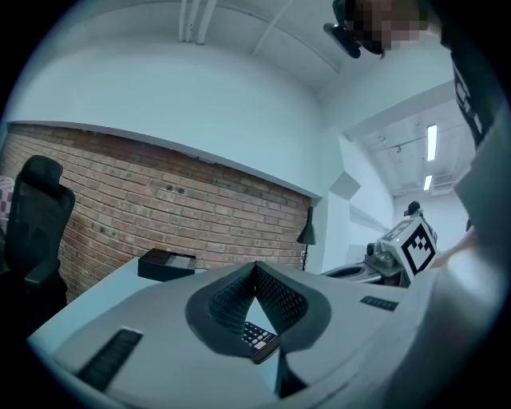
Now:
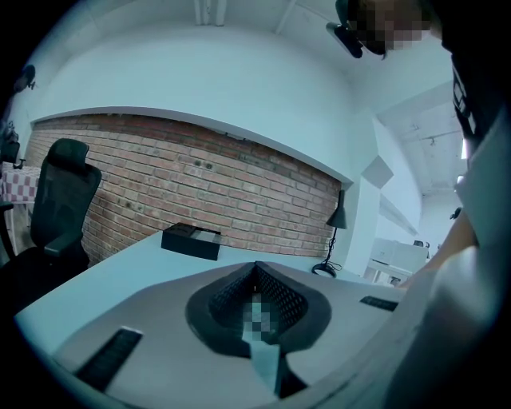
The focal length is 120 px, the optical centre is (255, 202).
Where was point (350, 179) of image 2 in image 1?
[319, 195]
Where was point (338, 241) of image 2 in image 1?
[311, 255]
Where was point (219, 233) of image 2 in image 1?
[194, 257]
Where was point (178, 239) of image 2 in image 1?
[153, 266]
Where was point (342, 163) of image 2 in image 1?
[310, 180]
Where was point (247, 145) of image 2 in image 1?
[219, 169]
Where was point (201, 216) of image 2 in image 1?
[175, 241]
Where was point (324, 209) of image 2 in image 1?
[296, 225]
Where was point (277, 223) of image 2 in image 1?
[251, 242]
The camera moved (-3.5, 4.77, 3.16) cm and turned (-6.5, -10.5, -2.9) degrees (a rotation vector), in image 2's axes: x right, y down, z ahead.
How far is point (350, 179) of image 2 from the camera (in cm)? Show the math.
In image 1: (319, 195)
Lens distortion: too large to triangulate
Estimated depth ~ 78.1 cm
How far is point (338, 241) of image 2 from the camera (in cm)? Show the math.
In image 1: (311, 255)
Lens distortion: too large to triangulate
Estimated depth ~ 80.4 cm
